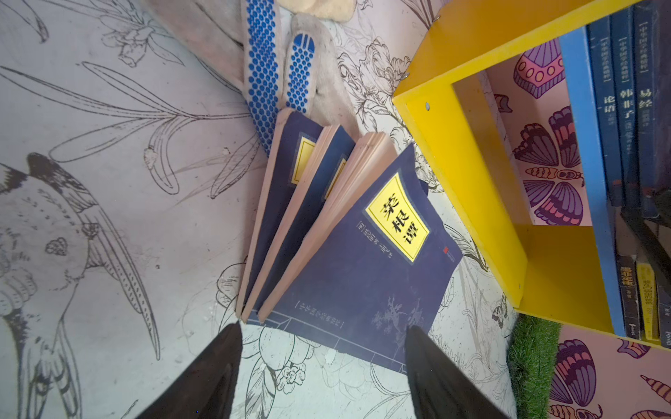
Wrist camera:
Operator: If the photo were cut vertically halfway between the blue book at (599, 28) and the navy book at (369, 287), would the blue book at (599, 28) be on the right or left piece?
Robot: Right.
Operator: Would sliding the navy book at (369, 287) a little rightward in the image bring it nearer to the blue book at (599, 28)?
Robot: Yes.
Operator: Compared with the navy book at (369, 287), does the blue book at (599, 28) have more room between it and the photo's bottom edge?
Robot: Yes.
